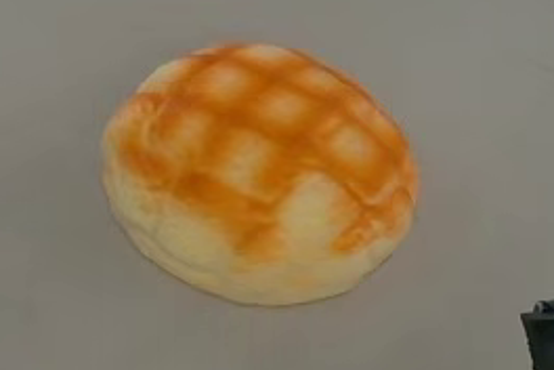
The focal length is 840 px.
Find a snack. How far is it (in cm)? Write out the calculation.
Location: (259, 173)
Endpoints: (155, 73), (360, 278)
Size in the image = √((360 − 155)² + (278 − 73)²) = 290 px
Actual size ≈ 8.5 cm
Depth = focal length × actual size ÷ size in the image = 840 × 8.5 ÷ 290 = 24.6 cm
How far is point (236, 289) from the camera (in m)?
0.229
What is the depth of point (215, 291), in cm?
23.2
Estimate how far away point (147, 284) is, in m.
0.234
